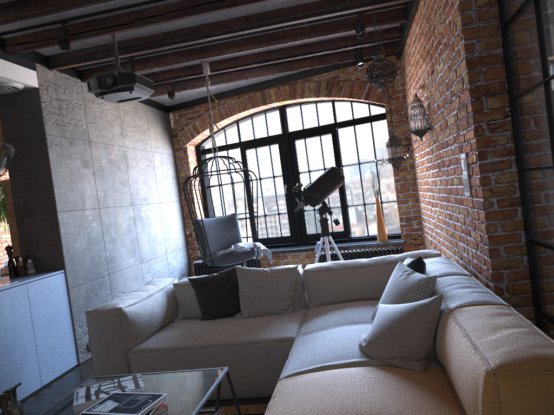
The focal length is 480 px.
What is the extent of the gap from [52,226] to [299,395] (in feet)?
9.89

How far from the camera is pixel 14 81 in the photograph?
384cm

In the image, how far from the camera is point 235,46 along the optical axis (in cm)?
448

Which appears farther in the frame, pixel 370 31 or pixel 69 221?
pixel 370 31

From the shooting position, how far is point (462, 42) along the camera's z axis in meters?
2.61

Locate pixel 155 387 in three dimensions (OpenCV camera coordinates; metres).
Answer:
(-0.58, 0.83, 2.27)

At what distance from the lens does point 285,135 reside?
644 cm

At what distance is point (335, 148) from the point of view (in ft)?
20.2

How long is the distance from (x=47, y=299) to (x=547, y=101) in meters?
3.71

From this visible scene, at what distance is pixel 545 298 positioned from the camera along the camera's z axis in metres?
2.42

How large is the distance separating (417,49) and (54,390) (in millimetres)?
4026

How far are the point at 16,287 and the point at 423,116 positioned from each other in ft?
11.3

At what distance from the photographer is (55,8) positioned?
3096 millimetres

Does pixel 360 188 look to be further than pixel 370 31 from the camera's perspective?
Yes

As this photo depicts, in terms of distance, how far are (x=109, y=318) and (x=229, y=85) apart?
389 centimetres

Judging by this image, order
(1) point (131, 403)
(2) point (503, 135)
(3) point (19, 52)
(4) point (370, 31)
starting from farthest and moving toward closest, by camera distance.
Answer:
(4) point (370, 31)
(3) point (19, 52)
(2) point (503, 135)
(1) point (131, 403)

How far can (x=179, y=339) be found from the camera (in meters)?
3.15

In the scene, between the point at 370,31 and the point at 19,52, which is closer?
the point at 19,52

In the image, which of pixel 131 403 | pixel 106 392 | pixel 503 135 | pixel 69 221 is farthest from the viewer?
pixel 69 221

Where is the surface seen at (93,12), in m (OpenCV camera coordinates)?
(-1.33, -1.44, 3.49)

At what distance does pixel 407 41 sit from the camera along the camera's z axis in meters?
4.66

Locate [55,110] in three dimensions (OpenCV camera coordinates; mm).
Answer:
(-1973, -895, 4284)

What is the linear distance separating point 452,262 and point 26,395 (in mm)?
3170
